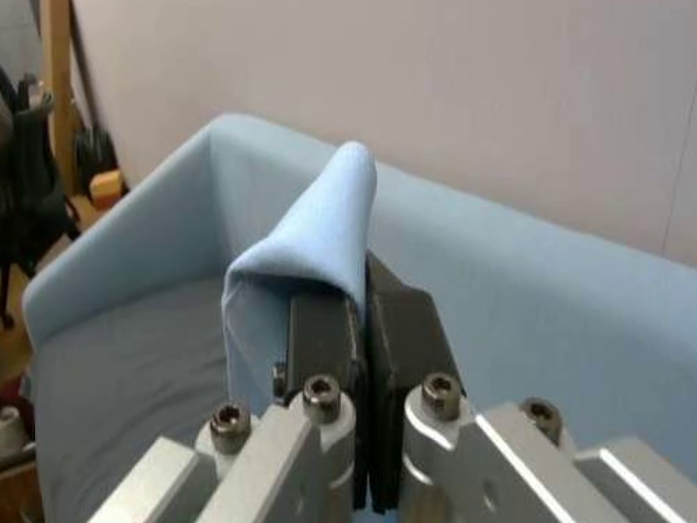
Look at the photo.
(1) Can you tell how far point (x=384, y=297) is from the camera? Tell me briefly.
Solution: The camera is 13 cm from point (x=384, y=297).
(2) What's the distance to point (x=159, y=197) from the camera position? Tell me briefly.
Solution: That's 136 cm.
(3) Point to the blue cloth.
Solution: (x=312, y=262)
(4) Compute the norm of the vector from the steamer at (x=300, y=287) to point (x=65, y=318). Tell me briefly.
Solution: This photo doesn't show any steamer.
